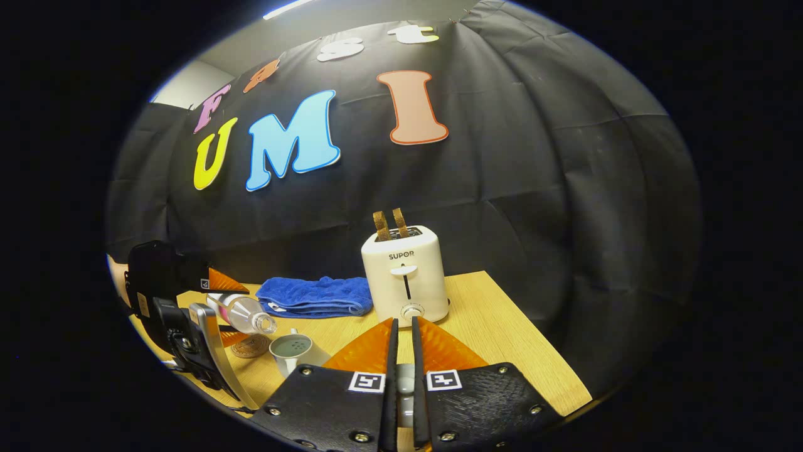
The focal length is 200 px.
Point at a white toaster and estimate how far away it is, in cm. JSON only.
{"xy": [403, 262], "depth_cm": 27.4}
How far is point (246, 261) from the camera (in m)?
0.530
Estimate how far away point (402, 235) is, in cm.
35.8
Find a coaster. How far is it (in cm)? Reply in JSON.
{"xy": [258, 344], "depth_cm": 23.2}
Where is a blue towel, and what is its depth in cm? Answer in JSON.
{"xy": [297, 299], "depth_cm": 39.0}
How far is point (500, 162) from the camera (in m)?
0.446
